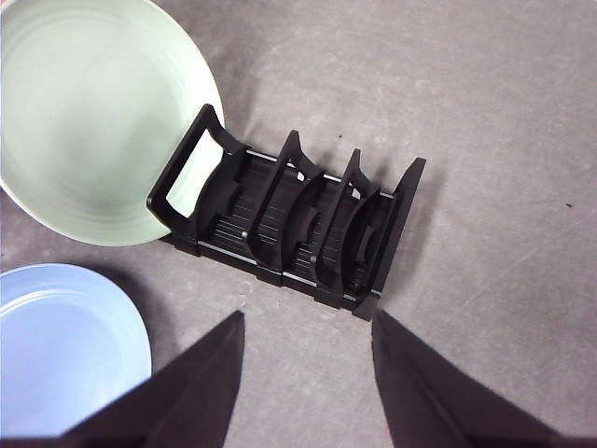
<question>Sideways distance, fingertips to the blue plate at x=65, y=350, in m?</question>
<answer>left 0.198 m</answer>
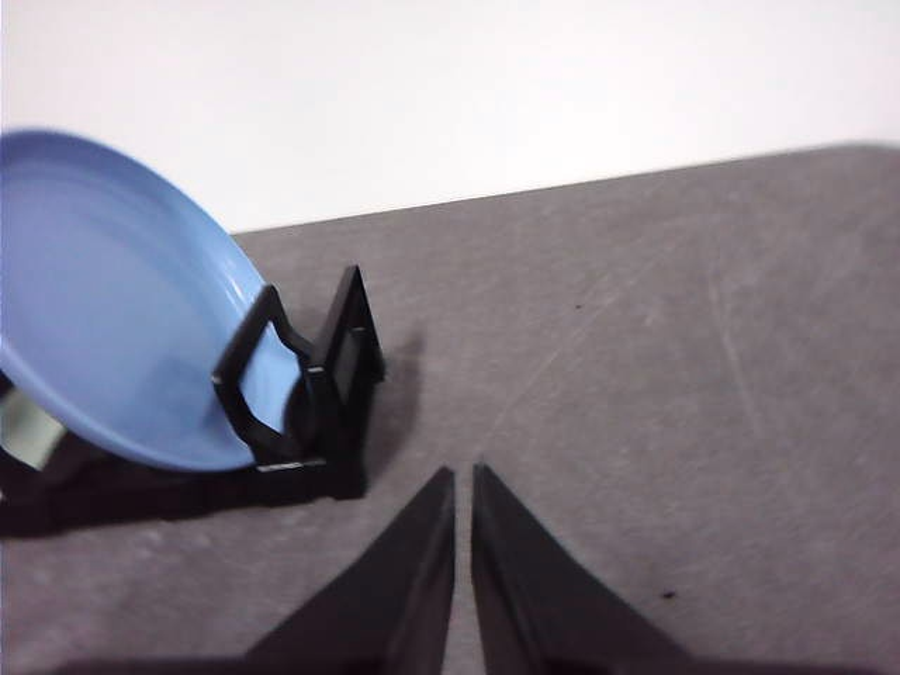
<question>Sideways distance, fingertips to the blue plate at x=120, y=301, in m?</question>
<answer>left 0.180 m</answer>
